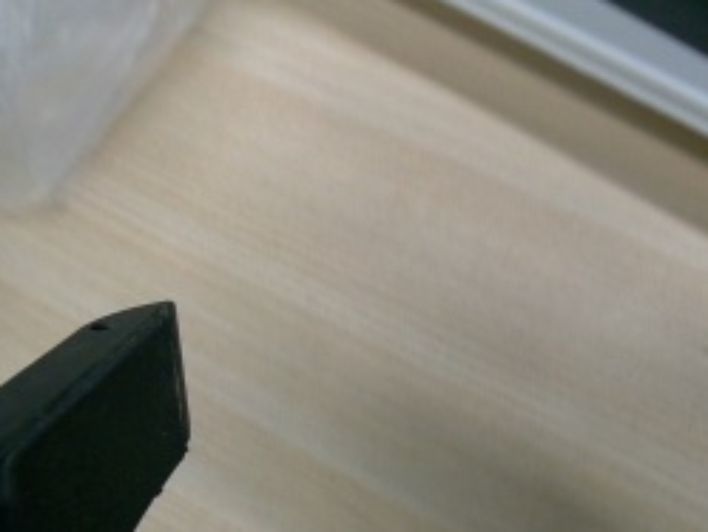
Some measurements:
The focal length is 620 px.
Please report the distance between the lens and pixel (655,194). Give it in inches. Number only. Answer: 5.8
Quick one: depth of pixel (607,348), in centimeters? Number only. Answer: 13.7
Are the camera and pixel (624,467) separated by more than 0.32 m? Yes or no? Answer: No
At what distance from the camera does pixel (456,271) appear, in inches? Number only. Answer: 5.9
